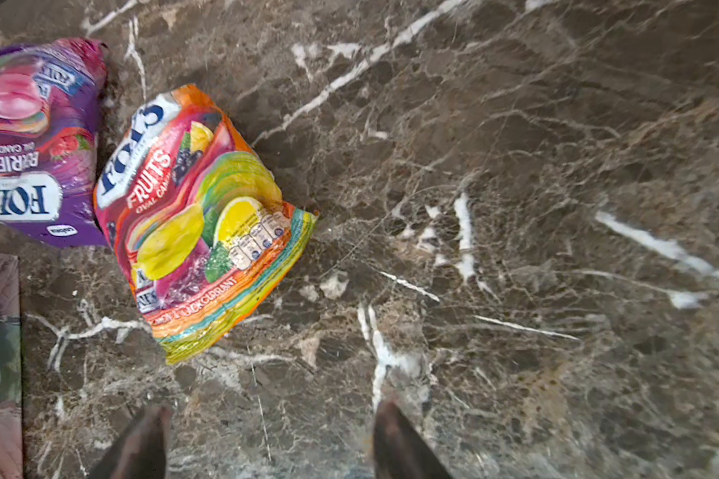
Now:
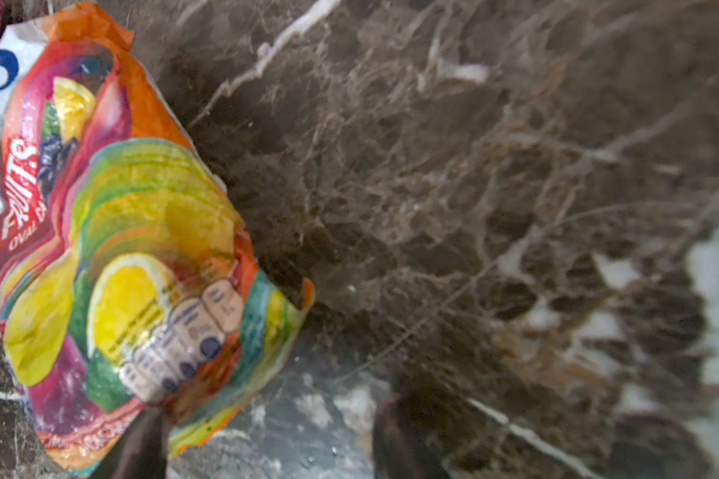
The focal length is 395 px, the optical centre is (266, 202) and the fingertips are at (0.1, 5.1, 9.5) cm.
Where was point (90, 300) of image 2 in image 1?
[218, 219]
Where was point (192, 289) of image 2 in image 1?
[269, 211]
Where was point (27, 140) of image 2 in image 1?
[165, 151]
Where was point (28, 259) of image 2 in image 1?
[154, 216]
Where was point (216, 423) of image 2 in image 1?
[262, 294]
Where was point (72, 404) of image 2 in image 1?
[190, 281]
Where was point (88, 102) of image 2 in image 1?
[208, 134]
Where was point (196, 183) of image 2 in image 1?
[264, 172]
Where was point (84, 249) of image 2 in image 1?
[209, 200]
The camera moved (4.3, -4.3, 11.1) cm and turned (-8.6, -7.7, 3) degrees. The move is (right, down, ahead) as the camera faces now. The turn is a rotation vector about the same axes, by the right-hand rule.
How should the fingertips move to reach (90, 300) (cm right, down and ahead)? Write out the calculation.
Same point in image 1: (218, 219)
Lens distortion: small
Corrected for the turn = (218, 219) rotated by (8.6, 7.7, -3) degrees = (271, 161)
Shift in x = 271 − 90 = 181 px
Pixels from centre = 271 − 266 = 5 px
Depth = (focal length × move right − pixels from centre × move ahead) ÷ shift = (395 × 4.3 − 5 × 11.1) ÷ 181 = (1698.5 − 55.5) ÷ 181 = 1643 ÷ 181 = 9.1 cm
Right of the camera ≈ -4.0 cm
Down from the camera ≈ 2.1 cm
Offset = (right, down, depth) − fingertips = (-4.0, 2.1, 9.1) − (0.1, 5.1, 9.5) = (-4.1, -3.0, -0.4) cm
Is that point where the fingertips would close? no
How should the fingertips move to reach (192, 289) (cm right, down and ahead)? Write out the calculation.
Same point in image 1: (269, 211)
Lens distortion: small
Corrected for the turn = (269, 211) rotated by (8.6, 7.7, -3) degrees = (322, 150)
Shift in y = 150 − 289 = -139 px
Pixels from centre = 150 − 202 = -52 px
Depth = (focal length × move down − pixels from centre × move ahead) ÷ shift = (395 × (-4.3) − (-52) × 11.1) ÷ (-139) = (-1698.5 − (-577.2)) ÷ (-139) = -1121.3 ÷ (-139) = 8.1 cm
Right of the camera = (x − centre x) × depth ÷ focal length = (192 − 266) × 8.1 ÷ 395 = -1.5 cm
Down from the camera = (y − centre y) × depth ÷ focal length = (289 − 202) × 8.1 ÷ 395 = 1.8 cm
Offset = (right, down, depth) − fingertips = (-1.5, 1.8, 8.1) − (0.1, 5.1, 9.5) = (-1.6, -3.3, -1.4) cm
Is that point where the fingertips would close? no
